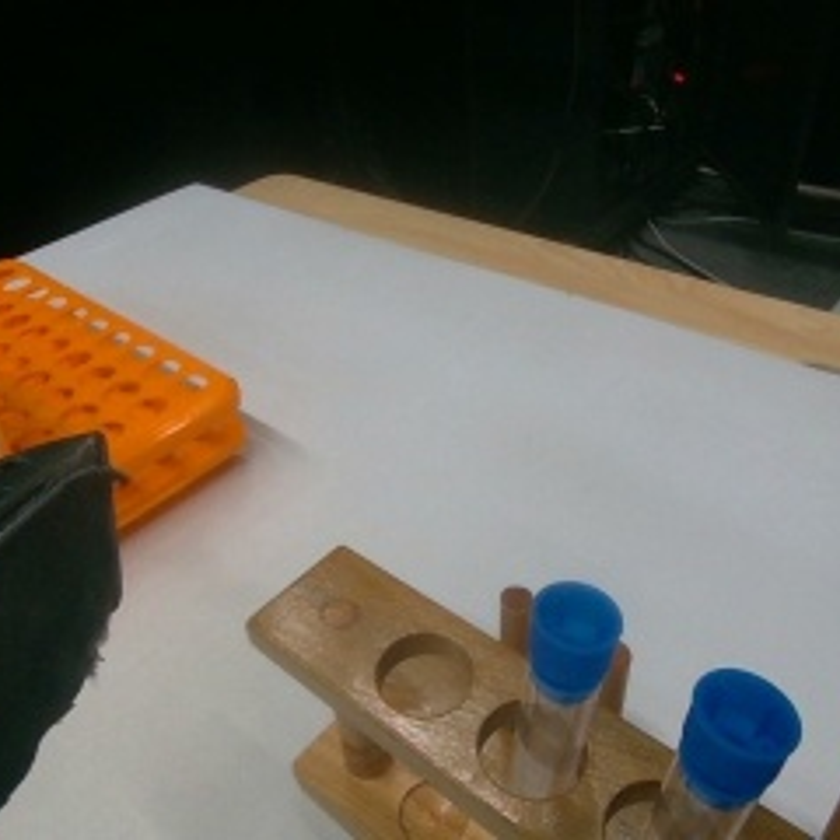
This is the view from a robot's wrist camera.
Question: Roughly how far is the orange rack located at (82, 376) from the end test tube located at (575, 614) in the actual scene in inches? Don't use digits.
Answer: twelve inches

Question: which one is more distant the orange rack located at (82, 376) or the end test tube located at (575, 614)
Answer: the orange rack

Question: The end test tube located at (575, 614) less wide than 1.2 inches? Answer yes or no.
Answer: yes

